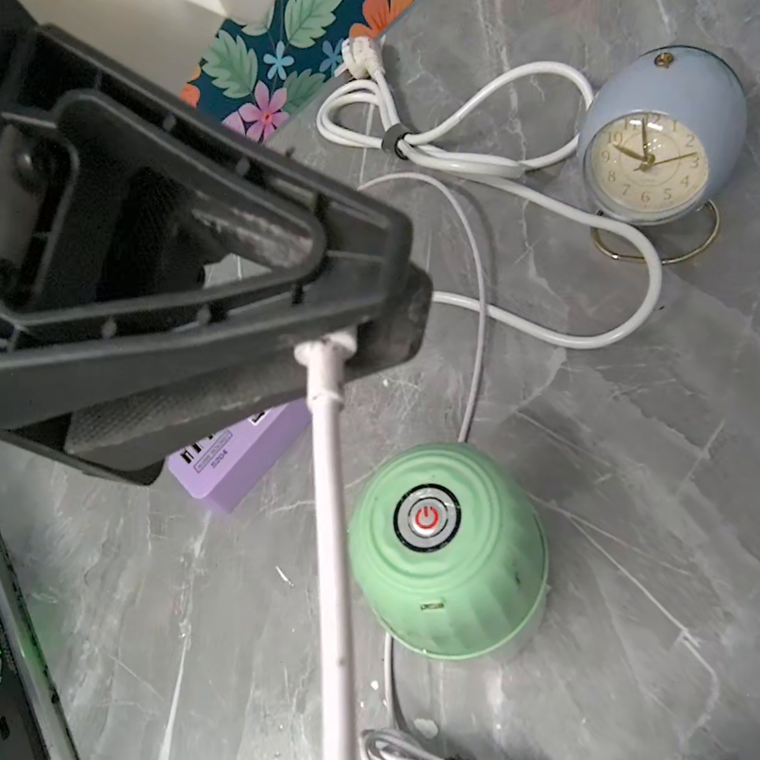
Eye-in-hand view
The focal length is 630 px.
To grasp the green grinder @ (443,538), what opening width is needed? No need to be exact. About 8 cm
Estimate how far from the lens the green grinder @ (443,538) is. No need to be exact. About 27 cm
